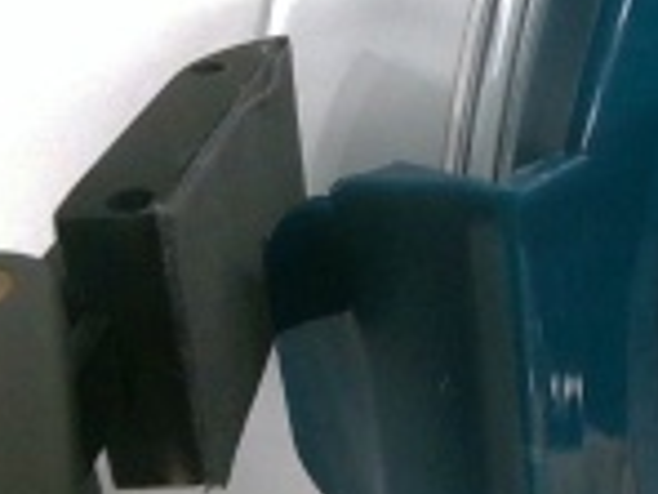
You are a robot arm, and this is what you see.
The point at (77, 86) is at a depth of 0.157 metres.
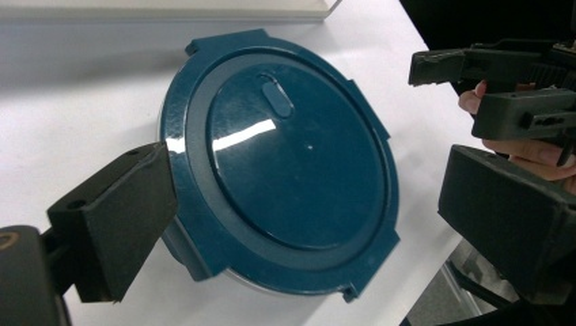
The point at (121, 167) is at a depth of 0.071 metres.
